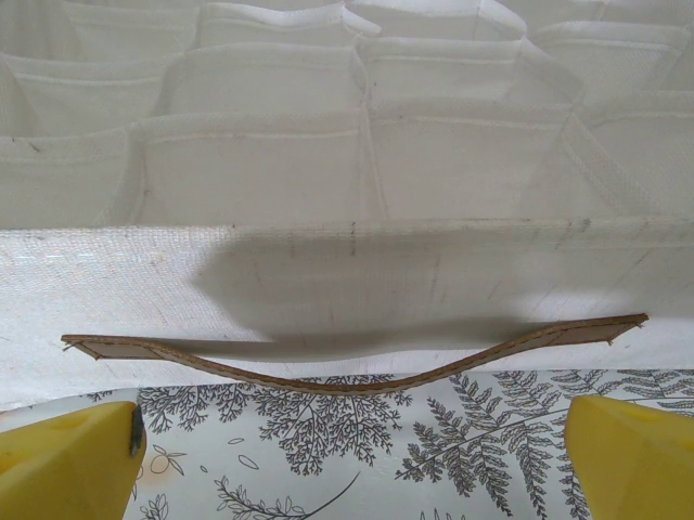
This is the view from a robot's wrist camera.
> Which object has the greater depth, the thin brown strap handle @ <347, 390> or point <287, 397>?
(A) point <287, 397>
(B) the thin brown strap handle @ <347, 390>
A
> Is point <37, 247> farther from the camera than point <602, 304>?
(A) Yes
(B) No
B
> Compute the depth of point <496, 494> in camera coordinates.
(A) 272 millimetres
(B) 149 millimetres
B
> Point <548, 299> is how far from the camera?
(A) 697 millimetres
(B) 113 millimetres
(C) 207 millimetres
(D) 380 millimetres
B
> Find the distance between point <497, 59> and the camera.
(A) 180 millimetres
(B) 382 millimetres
A
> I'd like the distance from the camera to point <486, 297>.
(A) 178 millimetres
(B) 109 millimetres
B
